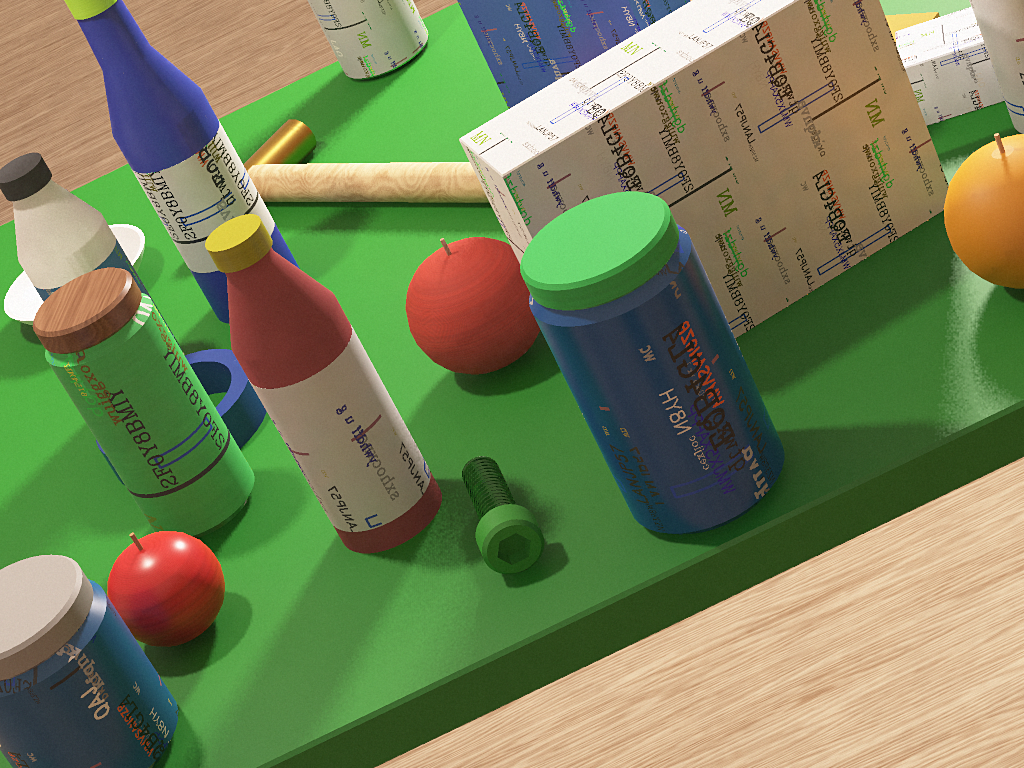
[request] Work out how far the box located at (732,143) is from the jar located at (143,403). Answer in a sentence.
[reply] Going straight from the box located at (732,143) to the jar located at (143,403) covers 34 cm.
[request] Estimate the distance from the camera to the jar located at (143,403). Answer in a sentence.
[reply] Along the camera's viewing axis, the jar located at (143,403) is 131 cm out.
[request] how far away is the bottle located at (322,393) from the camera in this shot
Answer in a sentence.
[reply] The bottle located at (322,393) appears at a camera distance of 123 cm.
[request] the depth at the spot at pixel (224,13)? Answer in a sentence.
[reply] The spot at pixel (224,13) is at a depth of 458 cm.
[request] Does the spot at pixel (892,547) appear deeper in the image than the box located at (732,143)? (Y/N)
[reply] Y
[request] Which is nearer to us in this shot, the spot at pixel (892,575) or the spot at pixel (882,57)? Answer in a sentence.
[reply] Between the spot at pixel (882,57) and the spot at pixel (892,575), the nearer to the camera turns out to be the spot at pixel (882,57).
